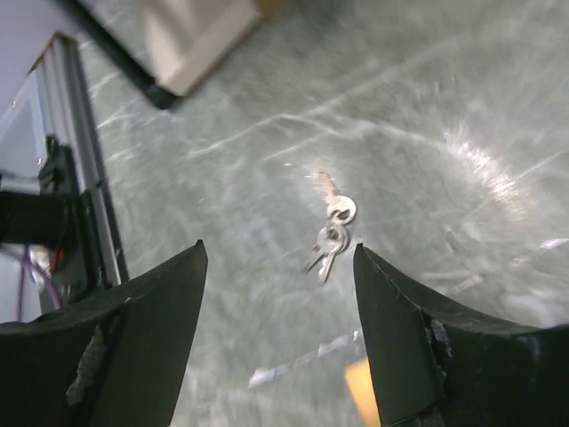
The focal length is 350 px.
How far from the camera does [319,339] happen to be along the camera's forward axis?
0.735 feet

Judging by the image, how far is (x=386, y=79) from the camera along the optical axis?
0.733 ft

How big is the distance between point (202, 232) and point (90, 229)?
179 mm

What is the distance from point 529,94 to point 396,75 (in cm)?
7.4

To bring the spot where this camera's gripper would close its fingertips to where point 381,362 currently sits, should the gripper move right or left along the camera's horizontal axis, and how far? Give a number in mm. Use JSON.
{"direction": "right", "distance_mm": 32}

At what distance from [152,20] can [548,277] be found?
372 millimetres

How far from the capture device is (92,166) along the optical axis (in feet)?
1.35

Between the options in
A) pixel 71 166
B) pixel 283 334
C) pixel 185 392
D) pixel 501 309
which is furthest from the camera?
pixel 71 166

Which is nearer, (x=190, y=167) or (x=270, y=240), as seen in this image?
(x=270, y=240)

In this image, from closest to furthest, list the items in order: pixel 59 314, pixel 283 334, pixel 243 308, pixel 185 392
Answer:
pixel 59 314 < pixel 283 334 < pixel 243 308 < pixel 185 392

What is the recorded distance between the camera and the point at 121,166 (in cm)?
37.7

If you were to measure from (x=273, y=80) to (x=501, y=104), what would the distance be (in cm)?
16.2

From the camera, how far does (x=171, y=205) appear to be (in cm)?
32.3

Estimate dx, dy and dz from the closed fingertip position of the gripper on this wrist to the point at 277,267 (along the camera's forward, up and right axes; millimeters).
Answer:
(100, -21, -4)

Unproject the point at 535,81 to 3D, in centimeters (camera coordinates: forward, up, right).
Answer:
(17.8, 6.7, 12.6)

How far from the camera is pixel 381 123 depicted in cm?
22.1

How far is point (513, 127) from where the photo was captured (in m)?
0.18

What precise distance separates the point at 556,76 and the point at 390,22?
0.10 meters

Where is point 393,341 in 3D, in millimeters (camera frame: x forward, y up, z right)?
(91, -34, 27)

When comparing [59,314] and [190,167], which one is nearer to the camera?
[59,314]

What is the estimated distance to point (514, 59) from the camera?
0.18 m

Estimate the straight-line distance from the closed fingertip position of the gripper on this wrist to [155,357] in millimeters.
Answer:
65

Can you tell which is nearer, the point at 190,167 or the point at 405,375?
the point at 405,375

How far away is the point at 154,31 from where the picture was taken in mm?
327

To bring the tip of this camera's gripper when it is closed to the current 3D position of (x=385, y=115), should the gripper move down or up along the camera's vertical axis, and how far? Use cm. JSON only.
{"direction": "up", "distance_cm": 7.9}

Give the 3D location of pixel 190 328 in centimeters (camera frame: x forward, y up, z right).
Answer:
(13.0, -4.4, -3.7)

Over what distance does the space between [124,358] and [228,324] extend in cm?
19.3
